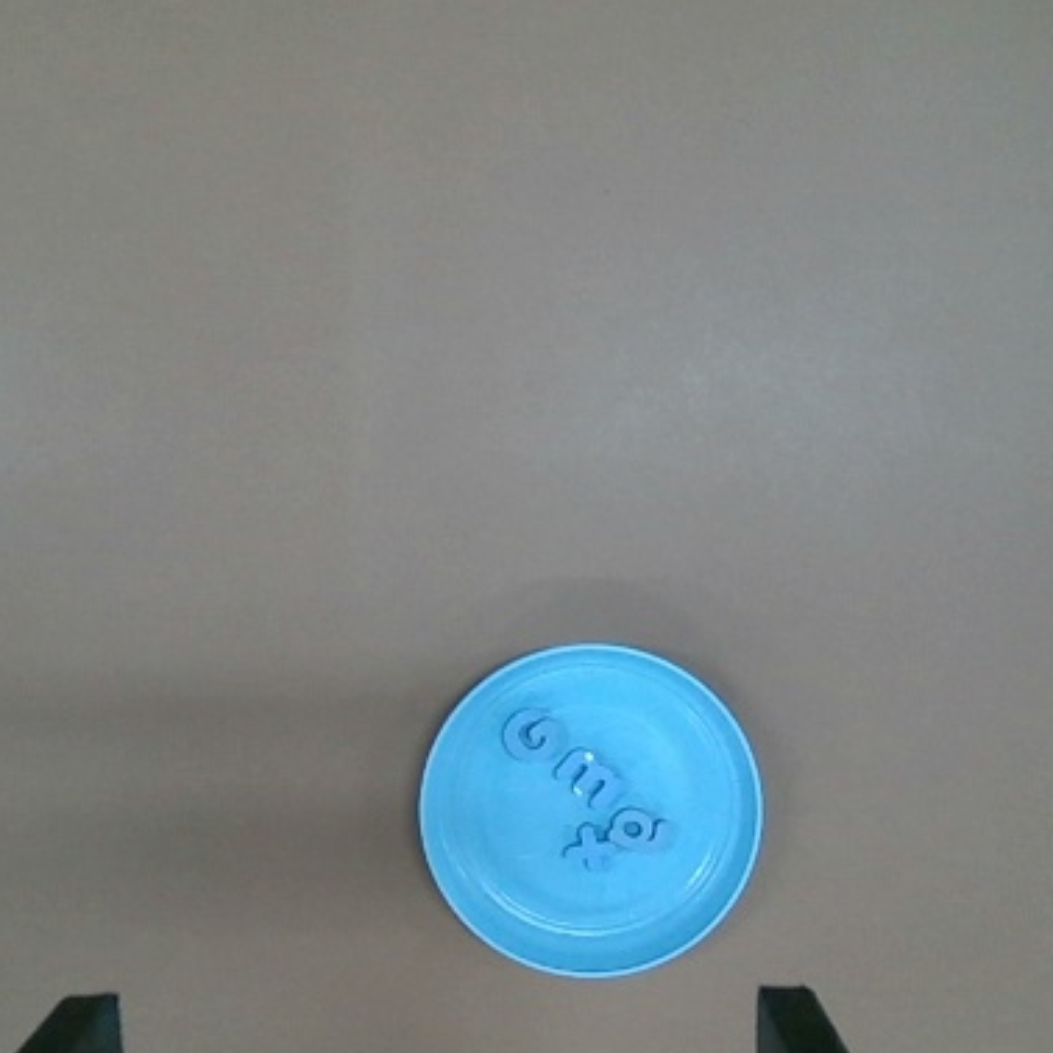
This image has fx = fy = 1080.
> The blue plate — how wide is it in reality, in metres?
0.197 m or so.
